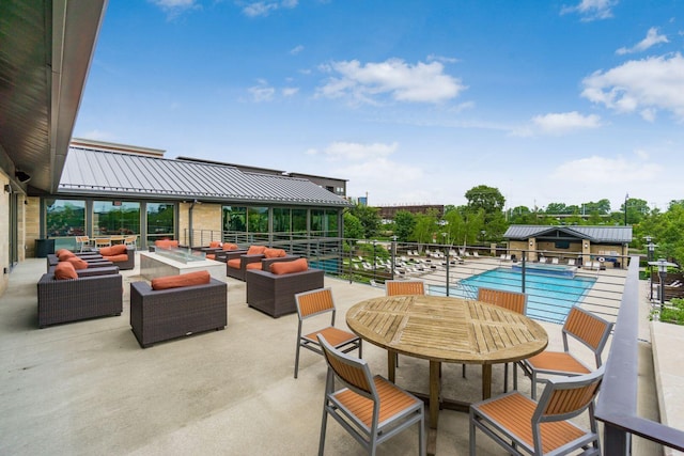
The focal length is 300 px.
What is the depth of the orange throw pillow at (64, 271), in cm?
427.0
